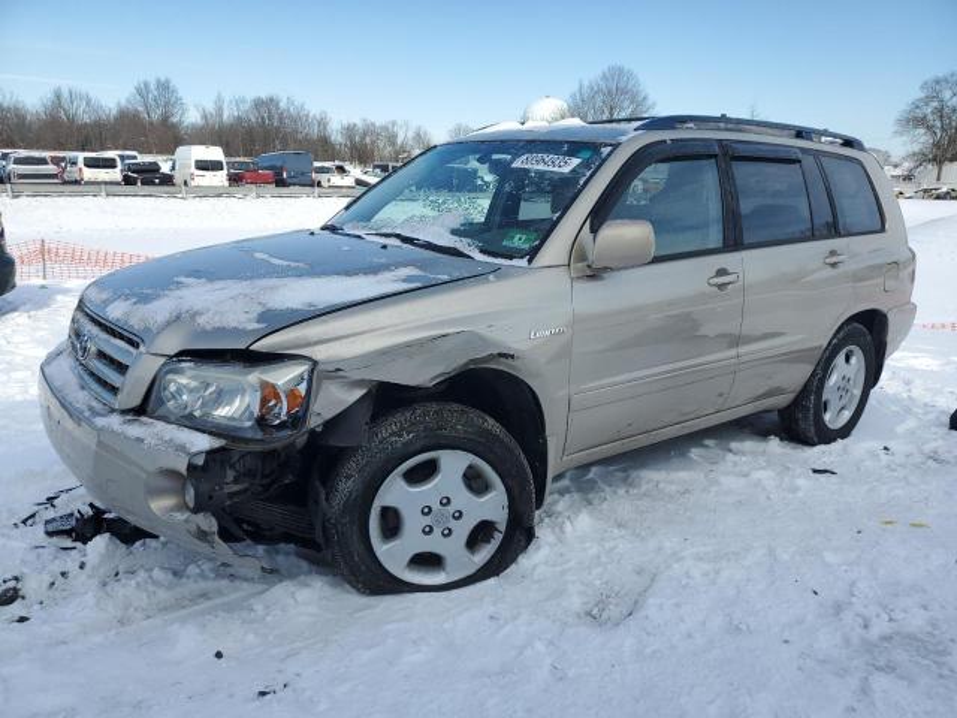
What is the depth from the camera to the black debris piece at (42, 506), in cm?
356.9
